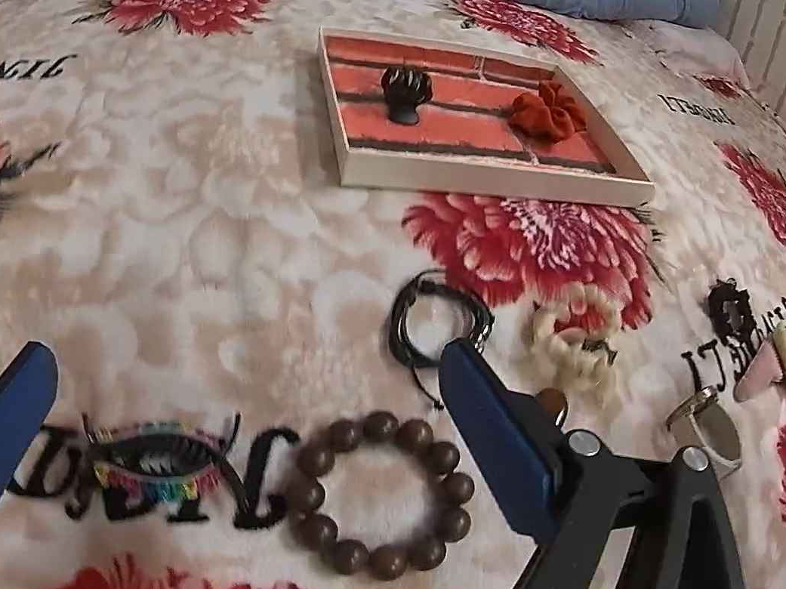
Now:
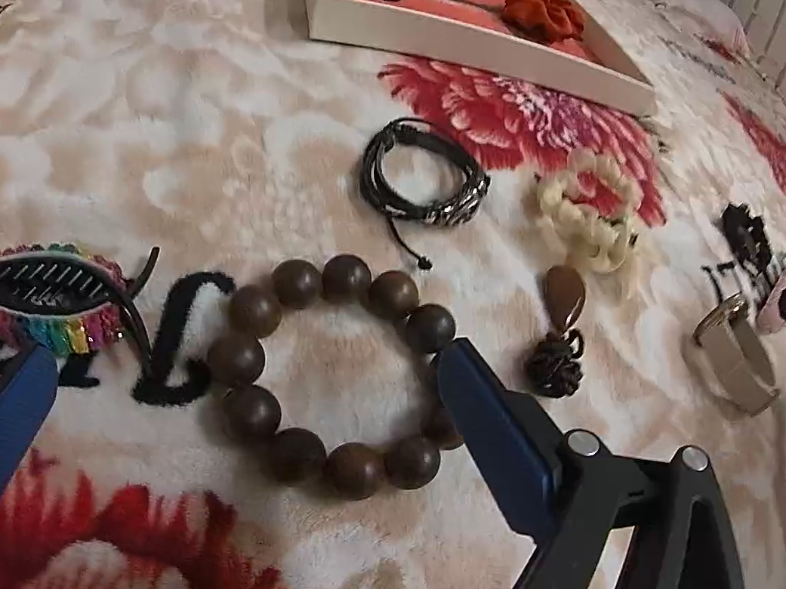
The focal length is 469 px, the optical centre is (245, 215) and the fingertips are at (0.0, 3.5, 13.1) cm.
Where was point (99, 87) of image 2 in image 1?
[165, 256]
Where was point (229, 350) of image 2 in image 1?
[300, 491]
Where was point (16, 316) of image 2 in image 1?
[145, 481]
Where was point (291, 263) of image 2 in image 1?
[340, 422]
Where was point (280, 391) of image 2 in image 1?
[335, 512]
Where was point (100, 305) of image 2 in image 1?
[205, 467]
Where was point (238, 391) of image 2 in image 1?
[308, 518]
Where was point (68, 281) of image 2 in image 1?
[178, 450]
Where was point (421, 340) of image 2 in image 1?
[434, 466]
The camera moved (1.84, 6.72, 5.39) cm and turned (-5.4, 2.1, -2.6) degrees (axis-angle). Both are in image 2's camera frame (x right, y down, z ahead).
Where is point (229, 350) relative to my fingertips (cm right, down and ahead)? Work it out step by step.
Match in image 1: (300, 491)
Lens distortion: too large to triangulate
Depth by eye: about 14.6 cm
Right of the camera: about -0.5 cm
Down from the camera: about 4.4 cm
Offset = (right, down, depth) - fingertips = (-0.5, 4.4, 14.6) - (0.0, 3.5, 13.1) = (-0.5, 0.9, 1.5) cm
Between the fingers? maybe
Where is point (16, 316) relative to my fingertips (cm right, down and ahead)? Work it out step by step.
Match in image 1: (145, 481)
Lens distortion: too large to triangulate
Depth by eye: about 13.9 cm
Right of the camera: about -7.6 cm
Down from the camera: about 3.3 cm
Offset = (right, down, depth) - fingertips = (-7.6, 3.3, 13.9) - (0.0, 3.5, 13.1) = (-7.6, -0.2, 0.8) cm
Between the fingers? no
